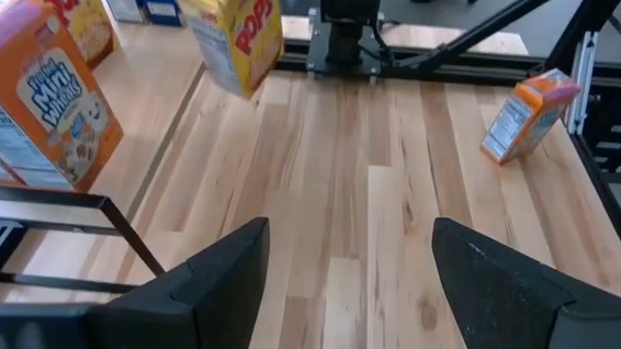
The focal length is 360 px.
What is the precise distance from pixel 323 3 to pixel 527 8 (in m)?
0.300

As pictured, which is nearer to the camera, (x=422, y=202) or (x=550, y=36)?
(x=422, y=202)

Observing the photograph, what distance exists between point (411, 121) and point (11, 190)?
490mm

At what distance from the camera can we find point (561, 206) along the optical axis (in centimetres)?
45.8

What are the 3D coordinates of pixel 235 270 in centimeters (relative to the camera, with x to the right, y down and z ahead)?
(-1.6, 2.0, 7.6)

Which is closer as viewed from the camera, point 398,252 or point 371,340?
point 371,340

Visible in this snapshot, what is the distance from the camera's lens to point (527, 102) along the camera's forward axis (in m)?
0.423

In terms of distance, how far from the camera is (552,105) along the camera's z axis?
421 mm

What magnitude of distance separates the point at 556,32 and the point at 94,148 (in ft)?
2.360

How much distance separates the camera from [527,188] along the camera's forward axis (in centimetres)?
47.8

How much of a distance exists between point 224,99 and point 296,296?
0.349 meters

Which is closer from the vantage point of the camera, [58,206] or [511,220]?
[58,206]

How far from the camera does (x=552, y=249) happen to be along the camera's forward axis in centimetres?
42.0

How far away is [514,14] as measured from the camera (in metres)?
0.512

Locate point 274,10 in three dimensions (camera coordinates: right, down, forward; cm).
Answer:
(-3.2, -14.7, 31.8)

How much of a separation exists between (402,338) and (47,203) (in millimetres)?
337

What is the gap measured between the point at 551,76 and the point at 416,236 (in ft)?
0.869

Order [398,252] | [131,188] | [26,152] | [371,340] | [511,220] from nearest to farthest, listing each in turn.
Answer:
1. [26,152]
2. [131,188]
3. [371,340]
4. [398,252]
5. [511,220]

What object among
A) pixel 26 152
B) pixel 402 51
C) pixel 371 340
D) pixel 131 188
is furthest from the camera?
pixel 402 51

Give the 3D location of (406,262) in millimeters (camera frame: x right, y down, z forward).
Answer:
(112, 103, 411)

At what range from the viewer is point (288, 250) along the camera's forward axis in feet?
1.382

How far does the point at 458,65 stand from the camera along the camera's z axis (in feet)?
2.049

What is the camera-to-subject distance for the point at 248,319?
8.7 centimetres
